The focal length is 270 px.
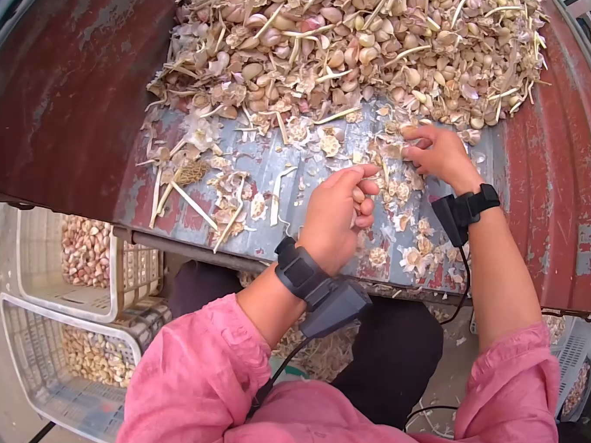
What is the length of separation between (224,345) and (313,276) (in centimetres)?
10.9

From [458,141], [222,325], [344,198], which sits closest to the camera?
[222,325]

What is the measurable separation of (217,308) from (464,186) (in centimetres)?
29.9

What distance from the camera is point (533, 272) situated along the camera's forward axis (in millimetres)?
262

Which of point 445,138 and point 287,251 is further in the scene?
point 445,138

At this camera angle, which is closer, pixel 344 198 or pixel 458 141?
pixel 344 198

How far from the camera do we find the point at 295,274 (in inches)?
9.43

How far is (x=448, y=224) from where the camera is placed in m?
0.31

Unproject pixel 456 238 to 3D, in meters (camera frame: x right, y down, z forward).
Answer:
(0.210, 0.021, 0.304)

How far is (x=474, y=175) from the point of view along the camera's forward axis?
0.26 m

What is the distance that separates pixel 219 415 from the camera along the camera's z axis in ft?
0.66

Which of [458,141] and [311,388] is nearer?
[458,141]

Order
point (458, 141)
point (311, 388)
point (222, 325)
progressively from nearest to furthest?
point (222, 325)
point (458, 141)
point (311, 388)

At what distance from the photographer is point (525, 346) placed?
0.557 feet

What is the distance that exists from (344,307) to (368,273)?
120 mm

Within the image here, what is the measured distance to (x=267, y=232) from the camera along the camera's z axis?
32.5 cm

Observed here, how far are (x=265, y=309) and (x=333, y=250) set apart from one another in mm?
85

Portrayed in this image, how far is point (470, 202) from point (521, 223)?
0.550ft

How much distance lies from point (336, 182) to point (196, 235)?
0.18m

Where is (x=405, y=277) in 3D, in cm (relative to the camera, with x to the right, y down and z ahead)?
(15.0, 7.8, 34.1)

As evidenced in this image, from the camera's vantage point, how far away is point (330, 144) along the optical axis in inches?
13.69

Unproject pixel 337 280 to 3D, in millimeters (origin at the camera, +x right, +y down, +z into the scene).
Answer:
(55, 79, 349)

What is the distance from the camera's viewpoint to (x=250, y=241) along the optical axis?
1.048 feet
